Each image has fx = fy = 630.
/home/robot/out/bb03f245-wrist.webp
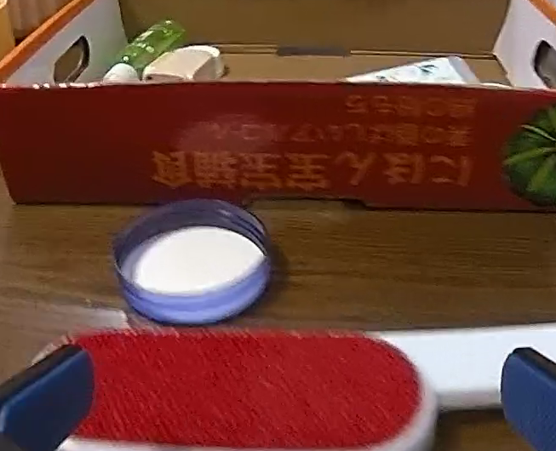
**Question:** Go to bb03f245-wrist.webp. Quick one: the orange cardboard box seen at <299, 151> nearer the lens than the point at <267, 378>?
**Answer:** No

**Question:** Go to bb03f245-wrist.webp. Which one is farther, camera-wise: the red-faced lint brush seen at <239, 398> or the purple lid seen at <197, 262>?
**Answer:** purple lid

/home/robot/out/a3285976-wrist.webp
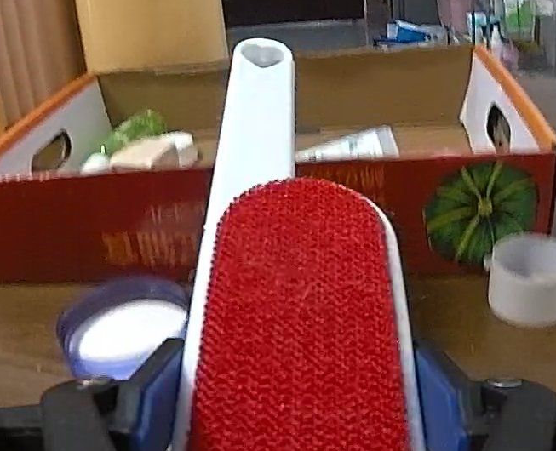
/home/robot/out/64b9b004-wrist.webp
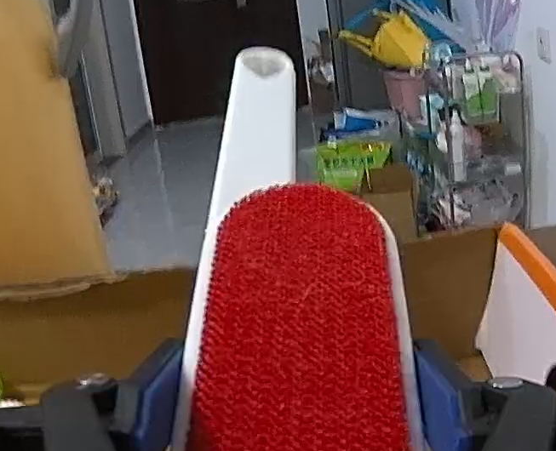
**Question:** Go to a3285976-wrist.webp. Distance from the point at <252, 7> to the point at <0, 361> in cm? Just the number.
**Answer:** 464.7

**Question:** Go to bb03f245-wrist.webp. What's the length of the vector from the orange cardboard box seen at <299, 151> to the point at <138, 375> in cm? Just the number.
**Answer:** 14.2

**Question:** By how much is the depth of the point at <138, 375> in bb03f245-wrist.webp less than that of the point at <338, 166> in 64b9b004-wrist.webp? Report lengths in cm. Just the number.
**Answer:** 238.2

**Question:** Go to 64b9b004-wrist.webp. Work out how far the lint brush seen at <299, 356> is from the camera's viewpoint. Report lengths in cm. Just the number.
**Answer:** 12.6

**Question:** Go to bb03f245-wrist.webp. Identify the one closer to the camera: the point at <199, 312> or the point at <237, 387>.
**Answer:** point at <237, 387>

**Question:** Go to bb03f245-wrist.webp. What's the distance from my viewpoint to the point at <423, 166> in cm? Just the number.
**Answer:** 29.6

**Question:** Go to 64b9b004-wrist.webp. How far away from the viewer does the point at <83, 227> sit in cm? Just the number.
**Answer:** 37.4

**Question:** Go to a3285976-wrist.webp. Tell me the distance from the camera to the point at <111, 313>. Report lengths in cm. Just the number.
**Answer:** 31.7

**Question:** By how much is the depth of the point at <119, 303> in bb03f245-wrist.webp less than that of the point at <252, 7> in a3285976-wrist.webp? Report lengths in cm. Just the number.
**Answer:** 434.8

